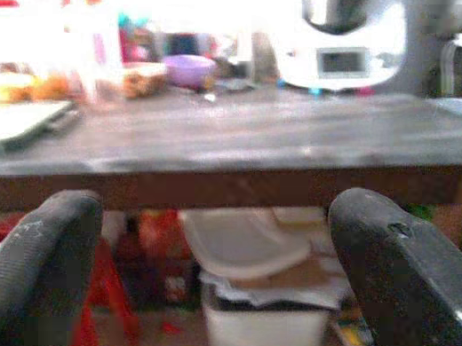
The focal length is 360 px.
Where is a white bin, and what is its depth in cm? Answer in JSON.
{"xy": [257, 335], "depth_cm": 93.4}
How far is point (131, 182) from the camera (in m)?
0.505
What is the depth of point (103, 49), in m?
0.726
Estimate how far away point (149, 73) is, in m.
0.844
